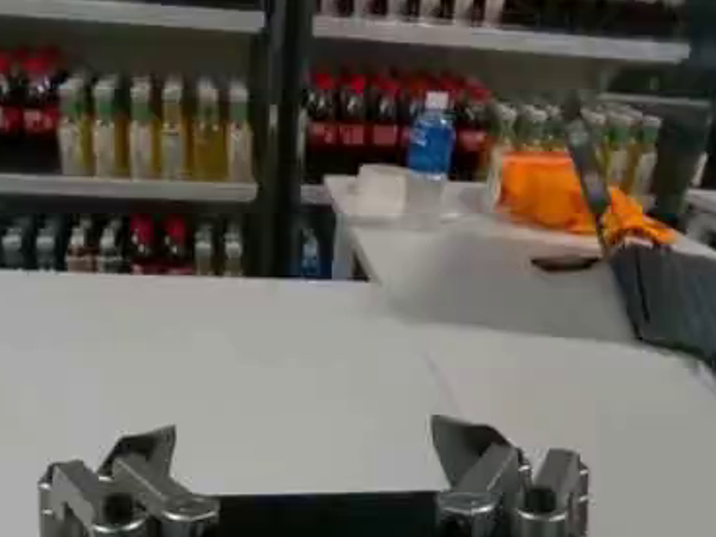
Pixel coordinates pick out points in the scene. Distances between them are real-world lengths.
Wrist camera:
Tell me how far it is between pixel (590,76) and pixel (555,357). Answer: ~4.5 feet
How far away from the viewer does pixel (8,264) sit? Answer: ~4.6 feet
pixel (185,243) vs pixel (555,357), which is further away Answer: Pixel (185,243)
Work out whether pixel (127,384) or pixel (231,2) is the more distant one. Answer: Pixel (231,2)
Judging from the image, how far is pixel (647,235) from pixel (127,384)? Answer: ~3.0 feet
Estimate the camera's range to pixel (590,76). Answer: ~6.0 feet
Could you check if pixel (647,235) is closer to the camera than 5 feet? Answer: Yep
